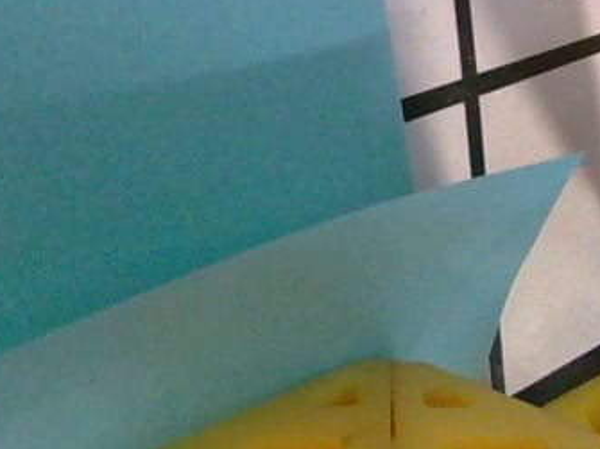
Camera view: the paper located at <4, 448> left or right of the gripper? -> Left!
